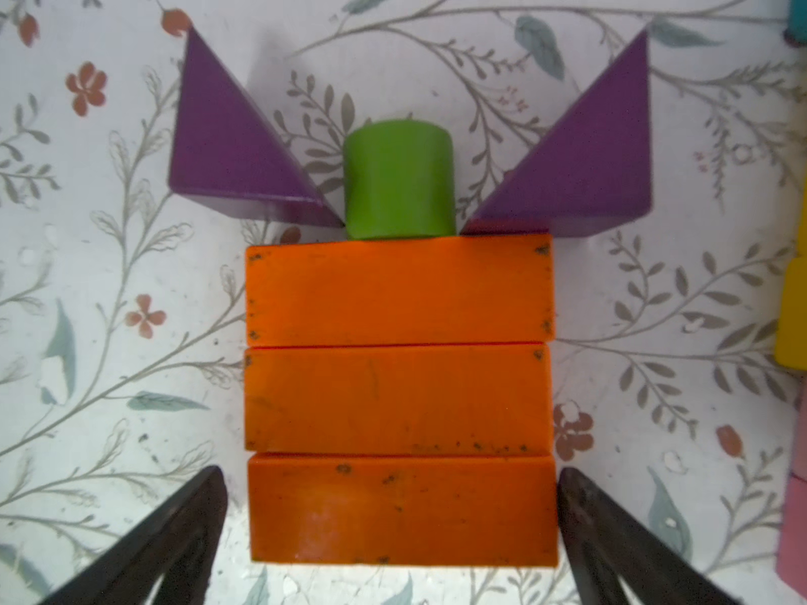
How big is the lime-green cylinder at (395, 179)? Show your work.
Real size ≈ 3.3 cm
Edges: (344, 182), (453, 176)
Size in the image = sqrt((453 - 344)^2 + (182 - 176)^2) = 109 px
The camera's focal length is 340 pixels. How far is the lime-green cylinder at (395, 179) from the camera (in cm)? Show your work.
Depth = focal length * real size / size in the image = 340 * 3.3 / 109 = 10.3 cm
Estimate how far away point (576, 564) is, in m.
0.088
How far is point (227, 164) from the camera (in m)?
0.086
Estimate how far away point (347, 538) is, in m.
0.100
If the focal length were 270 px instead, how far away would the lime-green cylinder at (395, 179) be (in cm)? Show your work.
Depth = focal length * real size / size in the image = 270 * 3.3 / 109 = 8.2 cm
